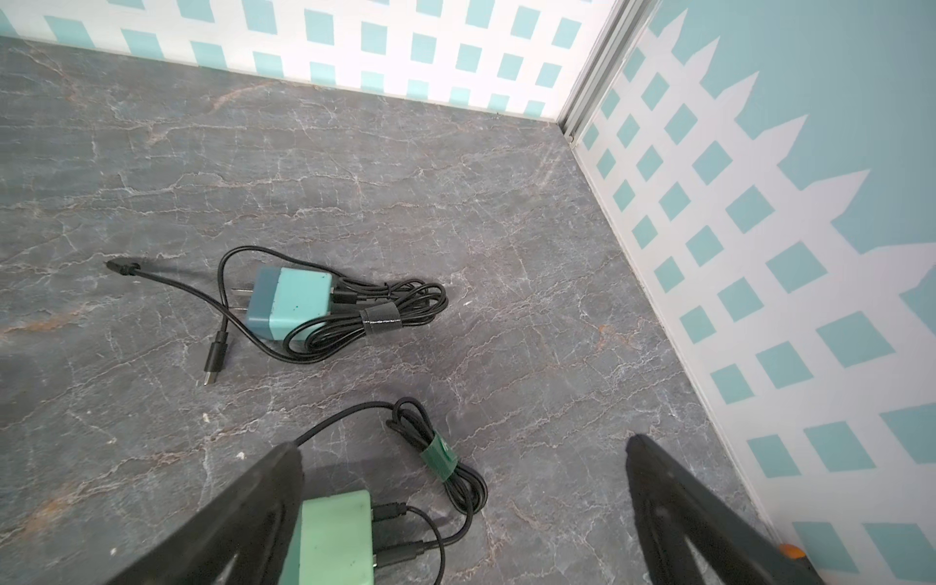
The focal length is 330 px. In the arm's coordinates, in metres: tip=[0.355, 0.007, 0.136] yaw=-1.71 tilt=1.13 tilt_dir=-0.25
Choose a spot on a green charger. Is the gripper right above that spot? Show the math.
Green charger: at (337, 536)
Spot straight below the gripper: (409, 510)
Offset right in the image ~ -0.037 m
Offset up in the image ~ -0.013 m
Image right, in the arm's axes = (cos(yaw), sin(yaw)) = (cos(-1.71), sin(-1.71)) = (-0.139, -0.990)
Image up, in the arm's axes = (-sin(yaw), cos(yaw)) = (0.990, -0.139)
Move = offset right * image right + offset up * image up = -0.037 * (-0.139, -0.990) + (-0.013) * (0.990, -0.139) = (-0.008, 0.038) m
Goal = tip + move = (0.355, 0.007) + (-0.008, 0.038) = (0.347, 0.045) m
Distance to move = sqrt((-0.008)**2 + 0.038**2) = 0.039 m
Lined up (within 0.02 m)? 0.039 >= 0.02, so no
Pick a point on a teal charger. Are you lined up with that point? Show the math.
Teal charger: at (294, 303)
Spot straight below the gripper: (409, 510)
Offset right in the image ~ -0.090 m
Offset up in the image ~ 0.101 m
Image right, in the arm's axes = (cos(yaw), sin(yaw)) = (cos(-1.71), sin(-1.71)) = (-0.139, -0.990)
Image up, in the arm's axes = (-sin(yaw), cos(yaw)) = (0.990, -0.139)
Move = offset right * image right + offset up * image up = -0.090 * (-0.139, -0.990) + 0.101 * (0.990, -0.139) = (0.113, 0.075) m
Goal = tip + move = (0.355, 0.007) + (0.113, 0.075) = (0.468, 0.082) m
Distance to move = sqrt(0.113**2 + 0.075**2) = 0.136 m
Lined up (within 0.02 m)? 0.136 >= 0.02, so no
